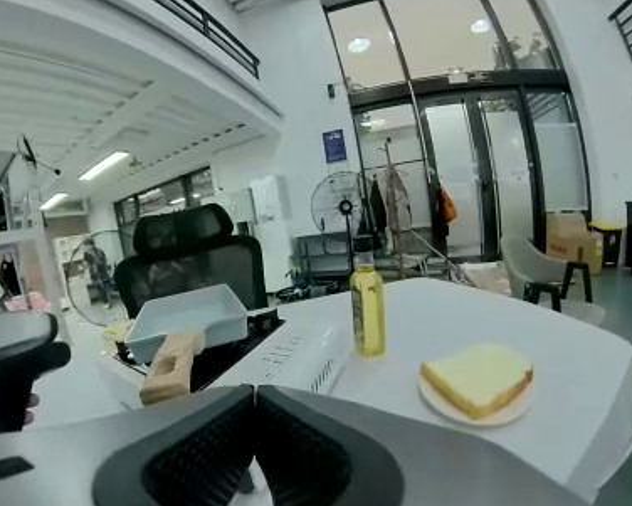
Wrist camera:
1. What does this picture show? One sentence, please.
It shows a gripper's view of a white table with a square pan, a bottle of yellow liquid and a slice of bread on a plate, in a bright room with glass doors.
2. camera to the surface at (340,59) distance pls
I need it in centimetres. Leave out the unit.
341
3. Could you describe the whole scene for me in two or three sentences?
A gripper reaches over a white table that holds a square pan with a wooden handle, a bottle of yellow liquid and a slice of bread on a small plate. Behind the table are a black mesh office chair, a standing fan and a rack with clothes hanging on it. The room is bright and white, with tall glass doors in dark frames at the back.
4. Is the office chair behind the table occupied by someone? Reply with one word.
No
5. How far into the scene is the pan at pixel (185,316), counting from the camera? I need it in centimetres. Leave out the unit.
40
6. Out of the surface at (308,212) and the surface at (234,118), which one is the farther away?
surface at (308,212)
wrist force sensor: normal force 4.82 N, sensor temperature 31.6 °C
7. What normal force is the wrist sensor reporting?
4.82 N
